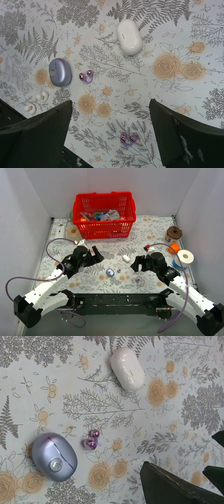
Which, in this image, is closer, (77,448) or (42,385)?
(42,385)

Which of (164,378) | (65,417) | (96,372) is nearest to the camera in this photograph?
(65,417)

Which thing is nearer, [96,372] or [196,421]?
[96,372]

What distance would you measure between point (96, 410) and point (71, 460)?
89 millimetres

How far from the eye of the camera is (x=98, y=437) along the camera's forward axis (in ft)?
1.20

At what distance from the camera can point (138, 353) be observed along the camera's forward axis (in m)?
0.41

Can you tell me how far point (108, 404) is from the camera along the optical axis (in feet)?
1.24

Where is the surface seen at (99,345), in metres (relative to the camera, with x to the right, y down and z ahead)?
(-0.018, -0.101, 0.360)

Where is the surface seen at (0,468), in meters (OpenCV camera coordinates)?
(-0.125, 0.054, 0.273)

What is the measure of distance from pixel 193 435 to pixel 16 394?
1.207 feet

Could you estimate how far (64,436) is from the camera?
0.33 metres

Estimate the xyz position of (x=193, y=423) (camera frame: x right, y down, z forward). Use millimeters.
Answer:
(154, 8, 527)

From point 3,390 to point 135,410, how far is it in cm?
21.4

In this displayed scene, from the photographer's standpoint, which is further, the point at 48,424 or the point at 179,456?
the point at 179,456

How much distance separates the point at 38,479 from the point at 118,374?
180 millimetres

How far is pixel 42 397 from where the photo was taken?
30.4 cm

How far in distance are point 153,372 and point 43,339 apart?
20.2 centimetres

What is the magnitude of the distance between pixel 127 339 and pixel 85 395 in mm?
113

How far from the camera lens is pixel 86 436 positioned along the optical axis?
0.35 m

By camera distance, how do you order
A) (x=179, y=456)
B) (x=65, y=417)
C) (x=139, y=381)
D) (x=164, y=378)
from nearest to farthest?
(x=65, y=417) < (x=139, y=381) < (x=164, y=378) < (x=179, y=456)

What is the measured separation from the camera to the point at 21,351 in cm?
28.3

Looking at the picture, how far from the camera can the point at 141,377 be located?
384mm

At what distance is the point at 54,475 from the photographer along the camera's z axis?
0.29 m
